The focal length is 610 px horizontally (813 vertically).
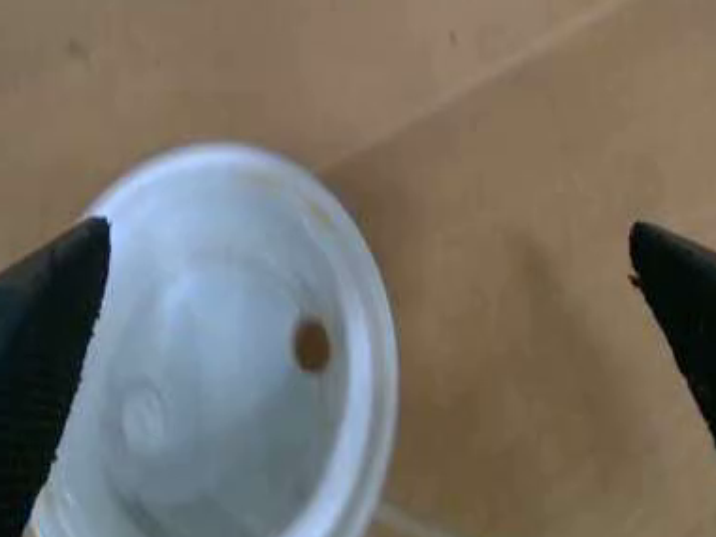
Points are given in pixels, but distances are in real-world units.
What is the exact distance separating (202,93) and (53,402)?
9.6cm

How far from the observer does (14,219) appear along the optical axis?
160 millimetres

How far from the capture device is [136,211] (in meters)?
0.152

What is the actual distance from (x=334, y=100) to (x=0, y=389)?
11.4 centimetres

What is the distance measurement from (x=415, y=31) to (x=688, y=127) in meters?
0.077

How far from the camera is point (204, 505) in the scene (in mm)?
143

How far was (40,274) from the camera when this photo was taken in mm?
90

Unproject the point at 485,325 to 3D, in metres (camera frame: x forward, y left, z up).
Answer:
(0.156, -0.031, -0.010)

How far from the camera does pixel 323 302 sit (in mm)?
150

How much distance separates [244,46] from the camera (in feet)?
0.582

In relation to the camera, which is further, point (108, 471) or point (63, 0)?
point (63, 0)

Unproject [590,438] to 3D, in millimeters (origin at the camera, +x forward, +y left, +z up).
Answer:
(149, -54, -30)

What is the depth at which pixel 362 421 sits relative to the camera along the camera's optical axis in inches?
5.60

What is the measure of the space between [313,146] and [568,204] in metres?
0.069

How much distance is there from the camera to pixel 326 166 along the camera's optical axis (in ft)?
0.547

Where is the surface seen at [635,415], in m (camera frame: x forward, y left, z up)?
(0.151, -0.065, -0.026)

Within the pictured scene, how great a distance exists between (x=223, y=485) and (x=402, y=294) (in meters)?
0.056

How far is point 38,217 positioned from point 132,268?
3.4 cm

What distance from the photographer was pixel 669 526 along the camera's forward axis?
14.5 centimetres
